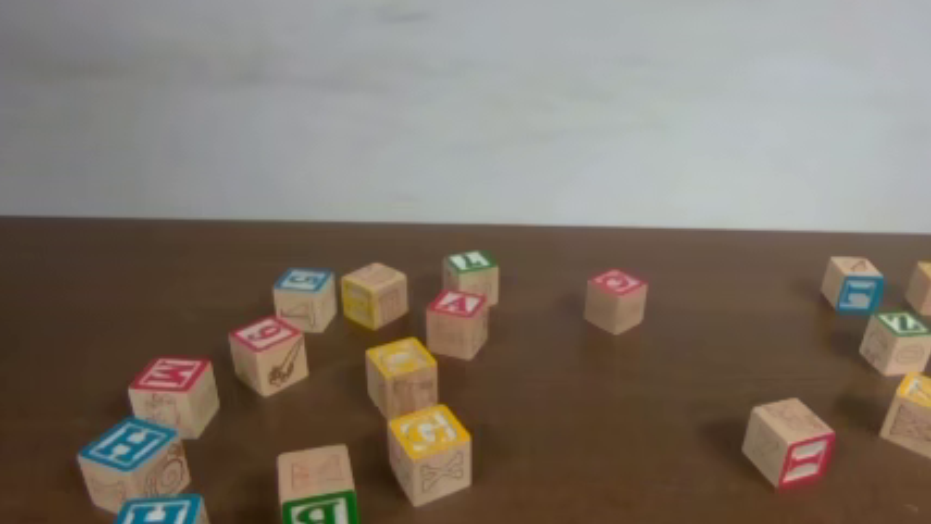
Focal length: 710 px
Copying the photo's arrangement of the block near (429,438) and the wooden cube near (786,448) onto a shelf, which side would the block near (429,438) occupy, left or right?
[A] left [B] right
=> A
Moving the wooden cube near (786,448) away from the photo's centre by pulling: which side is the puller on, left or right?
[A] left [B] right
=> B
